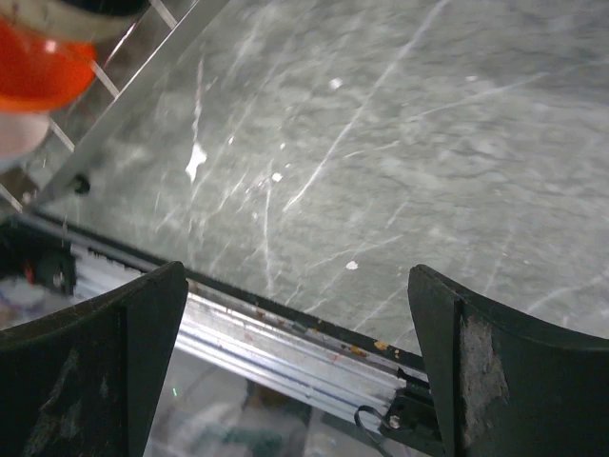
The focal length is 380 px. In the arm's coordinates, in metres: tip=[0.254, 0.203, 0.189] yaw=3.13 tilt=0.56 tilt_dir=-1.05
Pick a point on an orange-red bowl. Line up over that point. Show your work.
Orange-red bowl: at (45, 71)
Where the gripper would land: (374, 163)
Error right in the picture: about -0.243 m
Error up in the picture: about 0.070 m
Picture right, in the arm's axes = (cos(yaw), sin(yaw)) = (cos(3.13), sin(3.13)) = (-1.000, 0.012)
Picture up, in the arm's axes = (-sin(yaw), cos(yaw)) = (-0.012, -1.000)
Move = error right * picture right + error up * picture up = -0.243 * (-1.000, 0.012) + 0.070 * (-0.012, -1.000) = (0.242, -0.073) m
Goal = tip + move = (0.254, 0.203) + (0.242, -0.073) = (0.496, 0.130) m
Distance to move = sqrt(0.242^2 + (-0.073)^2) = 0.253 m
Already lined up (within 0.02 m)? 0.253 >= 0.02, so no
